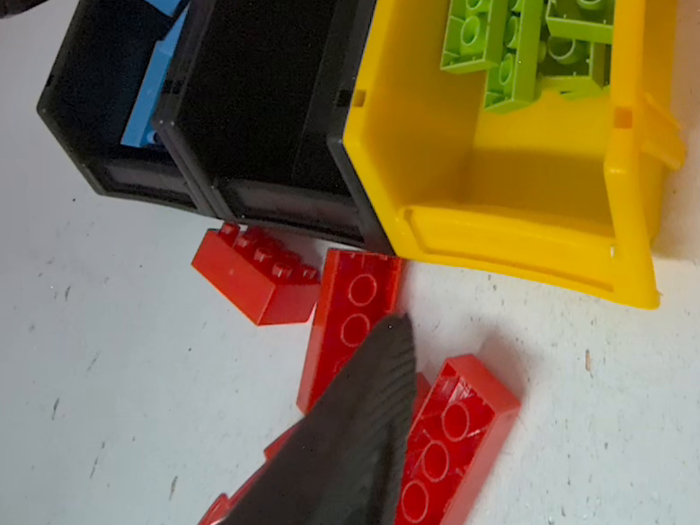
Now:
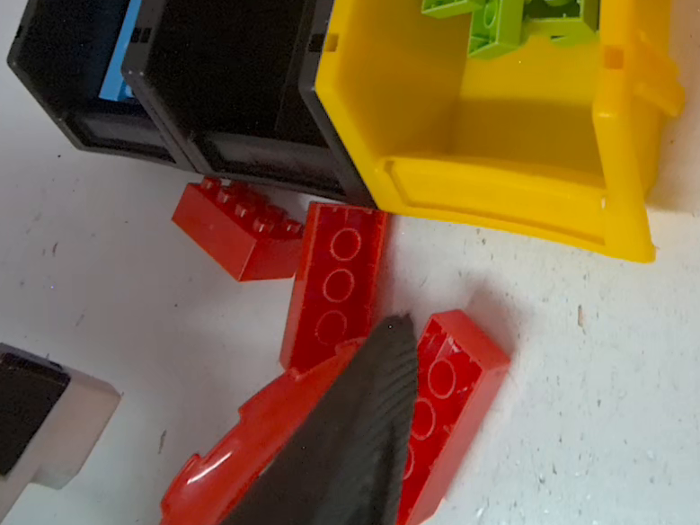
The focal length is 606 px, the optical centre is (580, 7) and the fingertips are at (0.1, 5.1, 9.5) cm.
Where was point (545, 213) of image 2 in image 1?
[556, 261]
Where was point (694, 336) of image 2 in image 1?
[696, 380]
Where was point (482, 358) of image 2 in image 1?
[495, 401]
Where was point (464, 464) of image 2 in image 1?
[475, 507]
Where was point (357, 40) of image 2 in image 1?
[382, 96]
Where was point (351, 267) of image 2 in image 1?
[367, 312]
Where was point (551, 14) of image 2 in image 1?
[561, 72]
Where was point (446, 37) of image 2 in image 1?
[463, 92]
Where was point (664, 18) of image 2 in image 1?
[666, 77]
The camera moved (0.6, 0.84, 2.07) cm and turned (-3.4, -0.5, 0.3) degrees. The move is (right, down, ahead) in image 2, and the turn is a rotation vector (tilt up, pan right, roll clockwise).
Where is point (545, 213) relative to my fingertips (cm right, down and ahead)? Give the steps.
In image 1: (556, 261)
Lens distortion: small
Corrected for the turn = (556, 261) rotated by (3.4, 0.5, -0.3) degrees = (563, 220)
Disparity in x = 563 − 545 = 18 px
Pixels from centre = 563 − 580 = -17 px
Depth = (focal length × move right − pixels from centre × move ahead) ÷ disparity = (606 × 0.6 − (-17) × 2.07) ÷ 18 = (363.6 − (-35.19)) ÷ 18 = 398.79 ÷ 18 = 22.2 cm
Right of the camera ≈ -1.3 cm
Down from the camera ≈ 7.0 cm
Offset = (right, down, depth) − fingertips = (-1.3, 7.0, 22.2) − (0.1, 5.1, 9.5) = (-1.4, 1.9, 12.7) cm
Is that point where the fingertips would close? no
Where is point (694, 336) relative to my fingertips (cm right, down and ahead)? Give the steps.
In image 1: (696, 380)
Lens distortion: small
Corrected for the turn = (696, 380) rotated by (3.4, 0.5, -0.3) degrees = (699, 332)
Disparity in x = 699 − 694 = 5 px, too small to triangulate
Depth ≈ 22.4 cm
Right of the camera ≈ 4.2 cm
Down from the camera ≈ 11.3 cm
Offset = (right, down, depth) − fingertips = (4.2, 11.3, 22.4) − (0.1, 5.1, 9.5) = (4.1, 6.2, 12.9) cm
Is that point where the fingertips would close? no
